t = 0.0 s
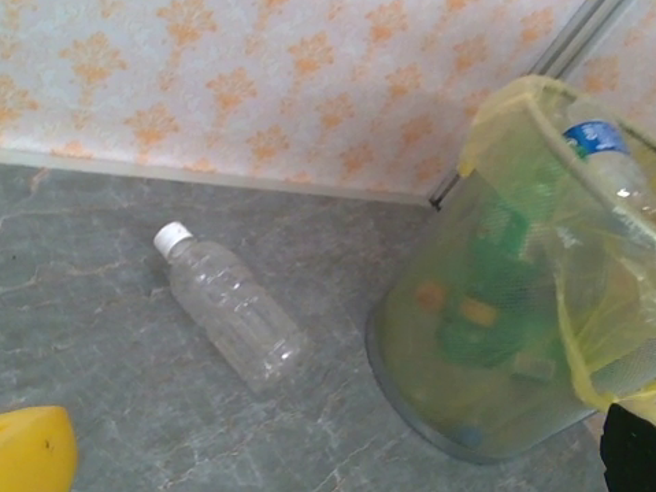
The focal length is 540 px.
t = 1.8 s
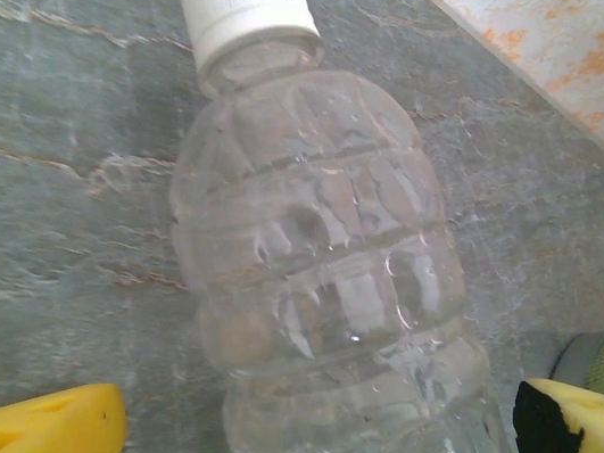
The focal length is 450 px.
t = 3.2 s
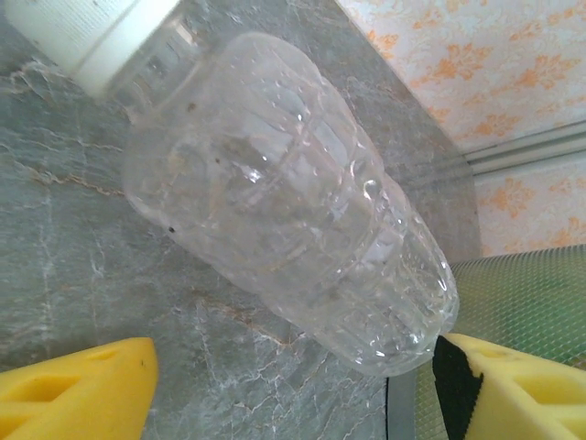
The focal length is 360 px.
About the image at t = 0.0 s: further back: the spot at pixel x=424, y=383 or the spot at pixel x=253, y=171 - The spot at pixel x=253, y=171
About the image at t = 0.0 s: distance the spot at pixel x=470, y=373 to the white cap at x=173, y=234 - 27.9 cm
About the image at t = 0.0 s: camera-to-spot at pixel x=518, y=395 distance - 43.6 cm
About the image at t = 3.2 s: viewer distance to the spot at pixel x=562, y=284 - 19.0 cm
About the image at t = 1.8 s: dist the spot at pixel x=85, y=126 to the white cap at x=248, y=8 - 5.2 cm
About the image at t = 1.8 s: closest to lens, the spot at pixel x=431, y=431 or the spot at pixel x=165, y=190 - The spot at pixel x=431, y=431
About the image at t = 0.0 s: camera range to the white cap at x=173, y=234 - 46.8 cm
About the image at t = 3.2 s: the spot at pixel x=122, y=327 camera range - 10.3 cm
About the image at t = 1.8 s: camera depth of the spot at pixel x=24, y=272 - 9.9 cm
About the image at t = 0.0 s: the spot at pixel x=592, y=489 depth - 56.8 cm
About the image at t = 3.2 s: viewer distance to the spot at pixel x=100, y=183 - 10.5 cm
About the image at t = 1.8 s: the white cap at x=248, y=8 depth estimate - 9.7 cm
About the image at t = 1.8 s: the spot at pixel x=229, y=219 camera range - 8.1 cm
